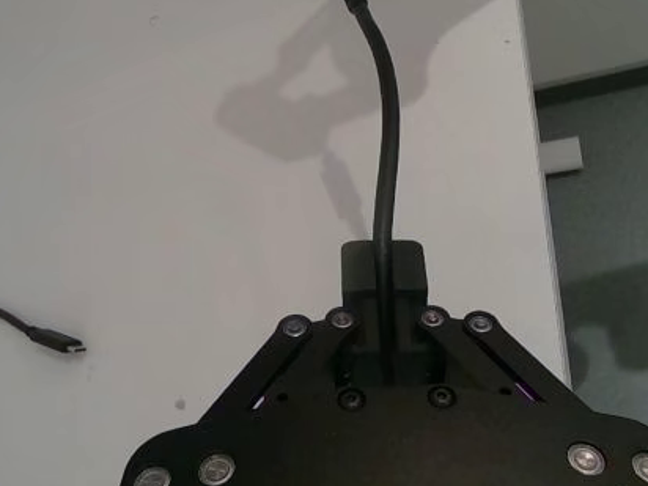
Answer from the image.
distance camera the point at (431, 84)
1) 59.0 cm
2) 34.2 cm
2
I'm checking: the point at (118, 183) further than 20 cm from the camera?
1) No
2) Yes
2
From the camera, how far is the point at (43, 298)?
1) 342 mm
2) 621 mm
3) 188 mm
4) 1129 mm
1
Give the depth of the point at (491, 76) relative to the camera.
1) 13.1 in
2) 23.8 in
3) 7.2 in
1
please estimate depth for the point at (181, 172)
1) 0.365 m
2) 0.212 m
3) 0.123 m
1
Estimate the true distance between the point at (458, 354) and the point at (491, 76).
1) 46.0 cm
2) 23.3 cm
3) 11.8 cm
2
